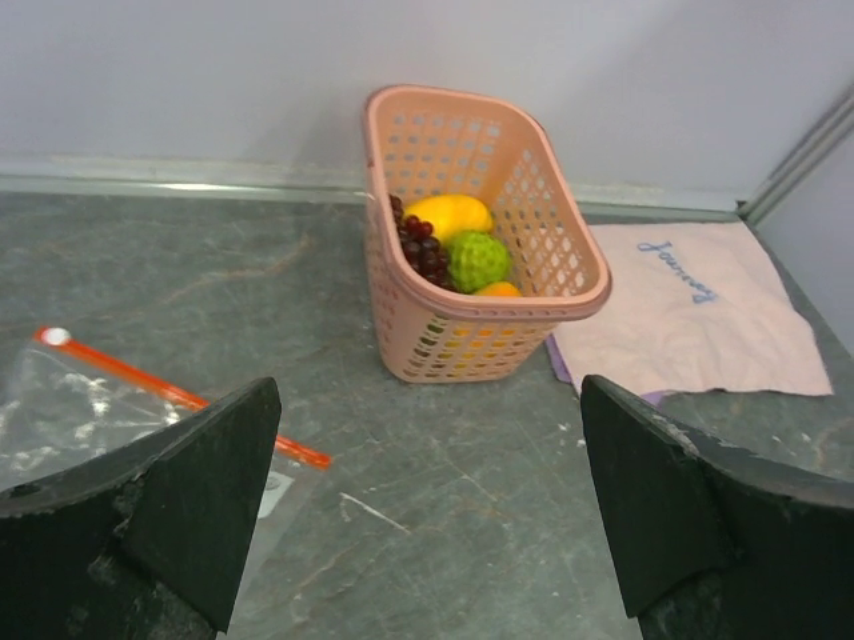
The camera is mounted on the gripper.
- Can you tell me the distance from the gripper's fingers to the pink basket? (Unit: centimetres)
- ~30.2 centimetres
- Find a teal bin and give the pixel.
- not visible
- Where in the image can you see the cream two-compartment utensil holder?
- not in the image
